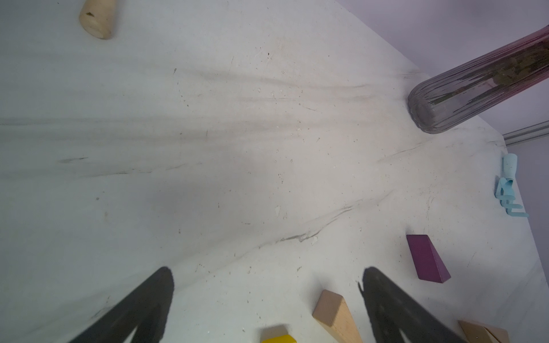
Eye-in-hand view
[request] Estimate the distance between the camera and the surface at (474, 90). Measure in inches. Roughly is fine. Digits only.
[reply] 13
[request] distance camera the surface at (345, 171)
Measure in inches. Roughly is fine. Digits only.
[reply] 10
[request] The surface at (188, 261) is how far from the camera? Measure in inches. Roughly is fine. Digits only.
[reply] 6
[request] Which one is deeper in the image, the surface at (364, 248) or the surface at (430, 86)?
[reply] surface at (430, 86)
